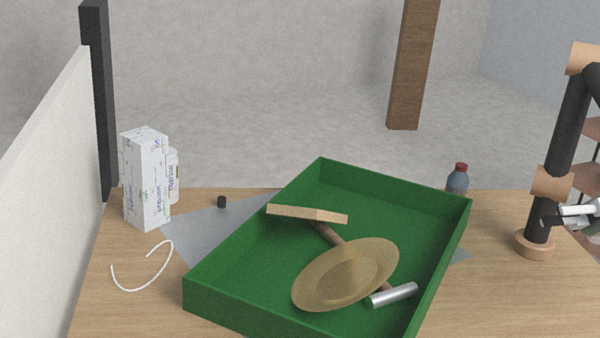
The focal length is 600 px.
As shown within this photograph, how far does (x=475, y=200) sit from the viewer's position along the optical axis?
5.135 feet

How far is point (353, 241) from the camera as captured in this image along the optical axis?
1.232 meters

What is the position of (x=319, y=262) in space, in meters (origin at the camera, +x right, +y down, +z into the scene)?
(0.039, 0.192, 1.225)

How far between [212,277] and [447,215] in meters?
0.611

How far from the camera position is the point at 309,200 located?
148.6 centimetres

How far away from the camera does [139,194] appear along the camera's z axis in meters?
1.271

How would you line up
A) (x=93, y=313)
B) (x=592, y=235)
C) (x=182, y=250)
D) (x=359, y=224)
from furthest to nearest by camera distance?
(x=359, y=224)
(x=182, y=250)
(x=93, y=313)
(x=592, y=235)

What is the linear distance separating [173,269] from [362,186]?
549 mm

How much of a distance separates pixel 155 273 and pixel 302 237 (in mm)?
336

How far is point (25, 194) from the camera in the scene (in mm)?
869

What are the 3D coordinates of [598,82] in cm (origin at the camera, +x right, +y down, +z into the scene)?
(57.8, -16.6, 115.1)

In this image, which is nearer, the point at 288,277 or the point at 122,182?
the point at 288,277

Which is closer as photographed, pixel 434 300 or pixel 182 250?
pixel 434 300

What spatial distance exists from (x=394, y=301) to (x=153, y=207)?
0.552m

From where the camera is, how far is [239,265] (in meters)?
1.225

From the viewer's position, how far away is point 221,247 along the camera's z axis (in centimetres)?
116.2

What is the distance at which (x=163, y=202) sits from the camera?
131.8 centimetres

